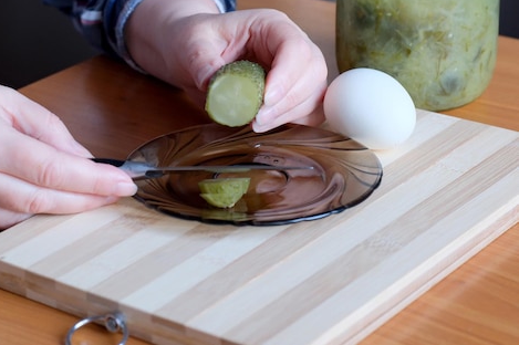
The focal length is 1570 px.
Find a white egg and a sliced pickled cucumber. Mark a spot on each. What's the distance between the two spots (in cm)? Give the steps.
White egg: pixel (370, 108), depth ≈ 102.3 cm
Sliced pickled cucumber: pixel (236, 93), depth ≈ 101.0 cm
Offset across the image ≈ 8.8 cm
Depth offset = 102.3 - 101.0 = 1.3 cm
Distance = √(offset across the image² + depth offset²) = √(8.8² + 1.3²) = 8.9 cm
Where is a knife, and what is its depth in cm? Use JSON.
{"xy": [176, 169], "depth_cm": 98.1}
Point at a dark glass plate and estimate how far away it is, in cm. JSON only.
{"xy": [266, 188], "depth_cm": 97.0}
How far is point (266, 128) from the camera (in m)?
1.032
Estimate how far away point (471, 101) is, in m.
1.135
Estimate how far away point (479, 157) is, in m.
1.013
